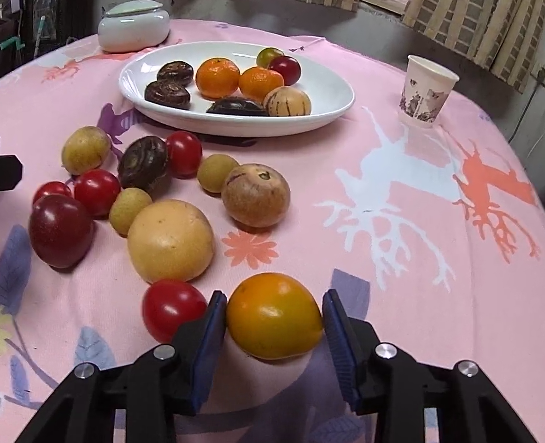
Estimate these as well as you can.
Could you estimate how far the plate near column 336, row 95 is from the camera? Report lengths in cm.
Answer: 29.3 centimeters.
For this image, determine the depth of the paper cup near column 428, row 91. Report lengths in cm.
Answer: About 28.2 centimeters.
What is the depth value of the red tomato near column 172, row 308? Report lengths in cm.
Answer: I'd estimate 10.7 centimeters.
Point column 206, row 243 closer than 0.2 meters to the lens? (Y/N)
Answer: Y
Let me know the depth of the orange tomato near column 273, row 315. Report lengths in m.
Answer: Its depth is about 0.105 meters.
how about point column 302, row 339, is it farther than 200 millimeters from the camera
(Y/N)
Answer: N
